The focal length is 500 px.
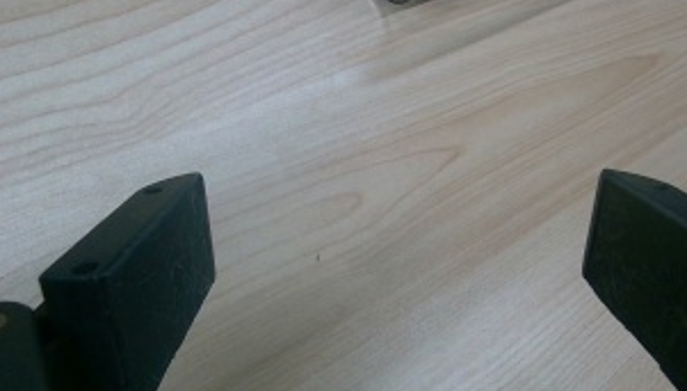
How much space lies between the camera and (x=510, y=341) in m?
0.172

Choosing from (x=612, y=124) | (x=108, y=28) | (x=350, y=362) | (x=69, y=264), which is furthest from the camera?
(x=612, y=124)

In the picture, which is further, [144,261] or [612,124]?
[612,124]

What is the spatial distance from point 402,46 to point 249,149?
8.2 centimetres

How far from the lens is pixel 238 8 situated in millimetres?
194

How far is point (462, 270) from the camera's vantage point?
177 millimetres

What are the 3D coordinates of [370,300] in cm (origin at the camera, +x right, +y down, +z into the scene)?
(0.9, 3.5, 16.4)

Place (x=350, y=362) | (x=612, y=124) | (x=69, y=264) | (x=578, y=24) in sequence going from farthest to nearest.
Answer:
(x=578, y=24) → (x=612, y=124) → (x=350, y=362) → (x=69, y=264)

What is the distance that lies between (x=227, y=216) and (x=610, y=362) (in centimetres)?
15.0

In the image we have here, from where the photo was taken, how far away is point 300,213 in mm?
169

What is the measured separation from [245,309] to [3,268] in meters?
0.066

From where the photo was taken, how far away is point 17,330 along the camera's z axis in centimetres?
6.9

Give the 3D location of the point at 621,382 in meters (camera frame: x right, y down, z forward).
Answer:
(0.105, 0.070, 0.178)

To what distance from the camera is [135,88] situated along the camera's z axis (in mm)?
170

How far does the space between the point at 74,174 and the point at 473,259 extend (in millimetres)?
135

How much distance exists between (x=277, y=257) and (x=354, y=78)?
7.9 centimetres

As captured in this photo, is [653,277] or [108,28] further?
[108,28]

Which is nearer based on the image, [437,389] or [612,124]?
[437,389]

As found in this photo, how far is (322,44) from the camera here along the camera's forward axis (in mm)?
198

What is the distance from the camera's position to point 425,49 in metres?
0.212

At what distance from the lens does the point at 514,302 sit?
0.178 metres

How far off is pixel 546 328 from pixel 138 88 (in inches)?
6.57

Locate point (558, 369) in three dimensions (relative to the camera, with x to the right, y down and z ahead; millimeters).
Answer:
(78, 63, 173)
